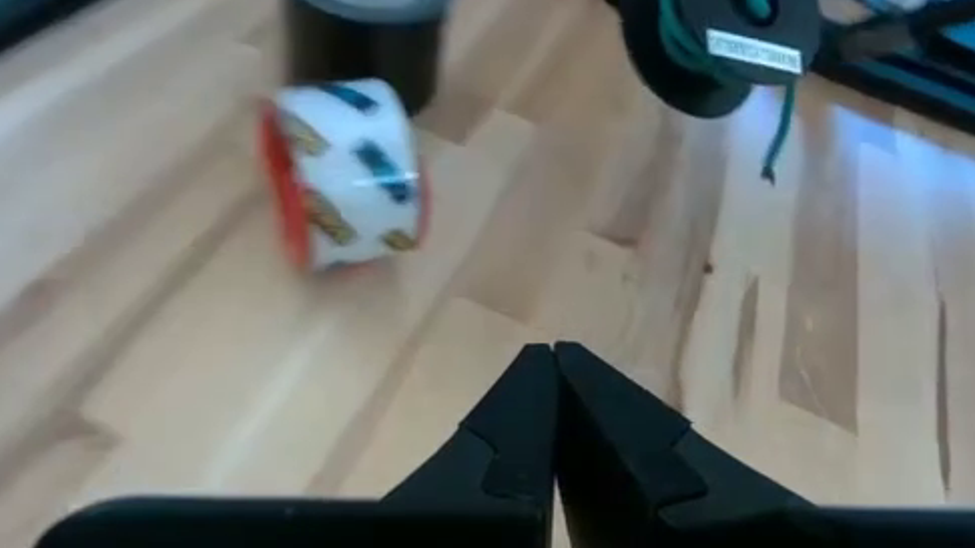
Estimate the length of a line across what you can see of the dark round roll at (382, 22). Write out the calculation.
Actual size ≈ 9.3 cm
Endpoints: (284, 5), (440, 33)
Apparent size = √((440 - 284)² + (33 - 5)²) = 158 px
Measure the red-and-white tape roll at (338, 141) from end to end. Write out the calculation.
Actual size ≈ 8.2 cm
Endpoints: (322, 85), (368, 260)
Apparent size = √((368 - 322)² + (260 - 85)²) = 181 px
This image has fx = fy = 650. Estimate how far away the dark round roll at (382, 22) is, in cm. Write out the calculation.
Distance from the camera = focal length · actual size / apparent size = 650 · 9.3 / 158 = 38.3 cm
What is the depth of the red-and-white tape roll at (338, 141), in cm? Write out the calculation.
Distance from the camera = focal length · actual size / apparent size = 650 · 8.2 / 181 = 29.4 cm
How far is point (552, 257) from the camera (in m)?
0.379
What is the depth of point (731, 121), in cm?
50.8
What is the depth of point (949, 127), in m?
0.566
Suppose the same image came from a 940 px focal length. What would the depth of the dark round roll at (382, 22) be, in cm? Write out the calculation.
Distance from the camera = focal length · actual size / apparent size = 940 · 9.3 / 158 = 55.3 cm
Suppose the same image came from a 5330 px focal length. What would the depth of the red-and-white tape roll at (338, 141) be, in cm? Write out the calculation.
Distance from the camera = focal length · actual size / apparent size = 5330 · 8.2 / 181 = 241.5 cm
